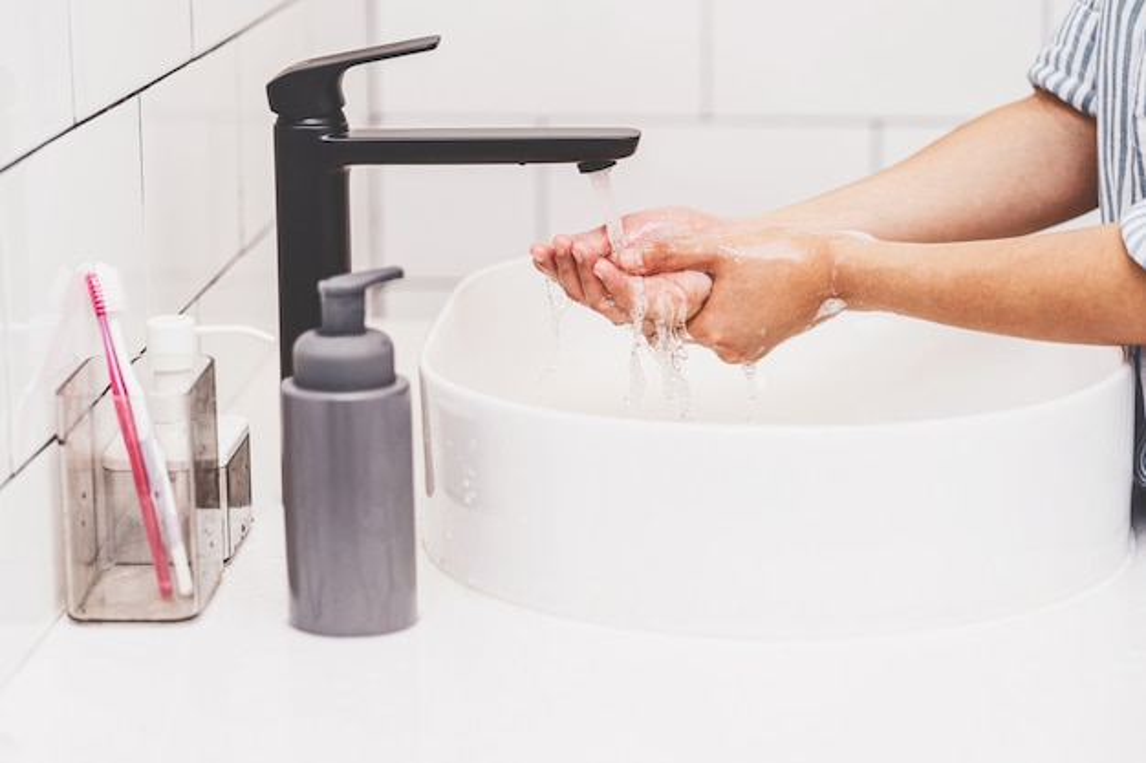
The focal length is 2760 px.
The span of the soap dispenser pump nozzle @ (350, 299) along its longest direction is 0.05 metres.
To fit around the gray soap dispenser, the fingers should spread 0.07 metres.
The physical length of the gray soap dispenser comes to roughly 0.20 metres.
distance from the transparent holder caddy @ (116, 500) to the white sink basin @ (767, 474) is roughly 0.38 metres
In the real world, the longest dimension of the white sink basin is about 0.41 metres.
